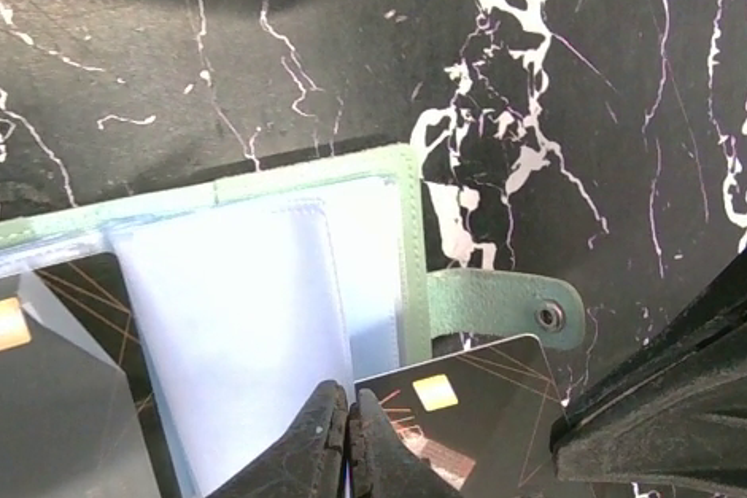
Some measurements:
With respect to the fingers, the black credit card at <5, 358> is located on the left.
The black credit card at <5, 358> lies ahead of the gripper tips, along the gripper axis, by 0.9 centimeters.
